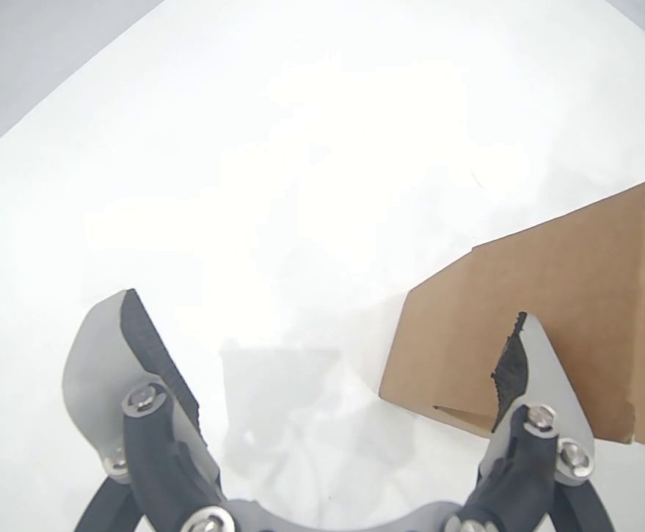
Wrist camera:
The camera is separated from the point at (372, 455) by 21.2 cm.
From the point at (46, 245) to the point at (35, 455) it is 12.7 cm.
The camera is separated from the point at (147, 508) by 6.1 cm.
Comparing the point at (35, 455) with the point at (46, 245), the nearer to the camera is the point at (35, 455).
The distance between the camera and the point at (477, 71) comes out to 33.2 cm.
